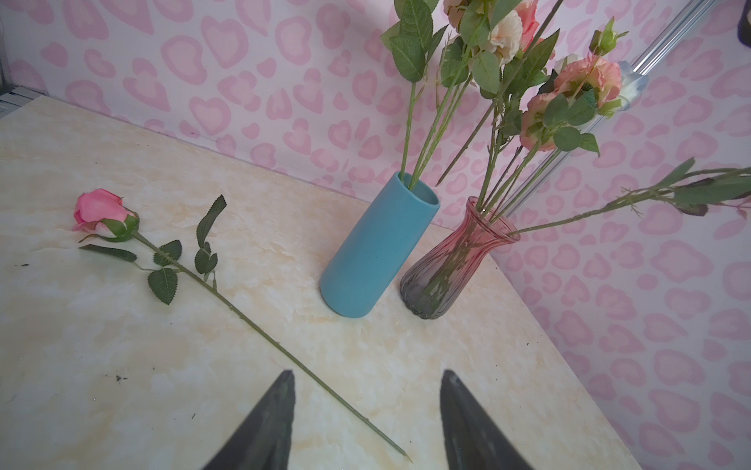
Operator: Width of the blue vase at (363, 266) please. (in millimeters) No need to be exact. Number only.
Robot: 83
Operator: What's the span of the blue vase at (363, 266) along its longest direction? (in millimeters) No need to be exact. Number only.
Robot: 220
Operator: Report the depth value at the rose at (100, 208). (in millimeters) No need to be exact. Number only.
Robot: 299
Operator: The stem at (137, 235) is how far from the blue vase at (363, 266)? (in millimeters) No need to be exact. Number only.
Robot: 283
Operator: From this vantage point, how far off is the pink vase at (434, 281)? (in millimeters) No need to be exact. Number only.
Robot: 466
